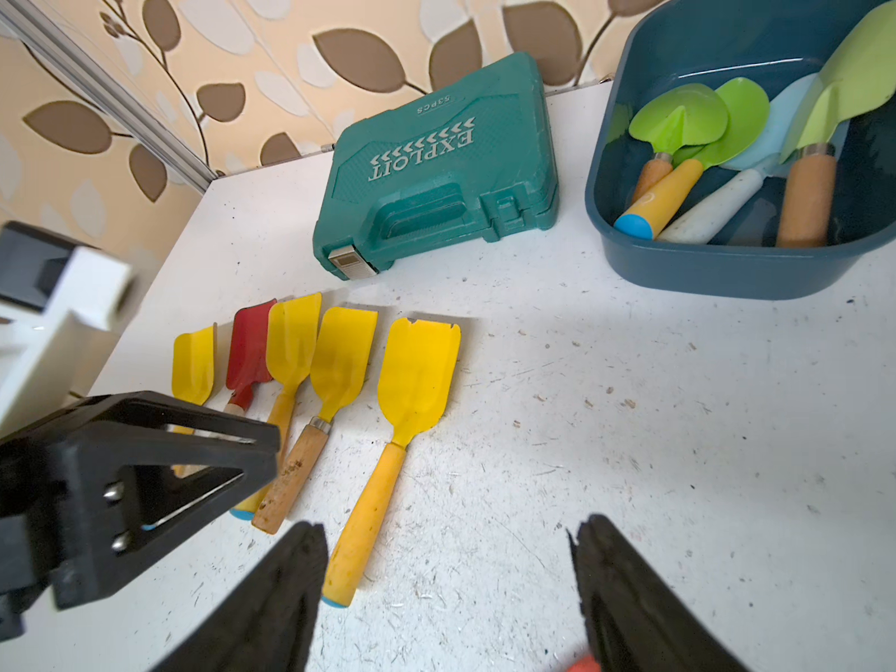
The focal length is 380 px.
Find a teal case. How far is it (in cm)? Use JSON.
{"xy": [435, 168], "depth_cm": 35.2}
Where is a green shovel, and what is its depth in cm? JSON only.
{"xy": [849, 81], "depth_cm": 22.8}
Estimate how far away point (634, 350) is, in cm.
26.7
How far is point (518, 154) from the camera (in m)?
0.31
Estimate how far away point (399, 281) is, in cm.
38.8
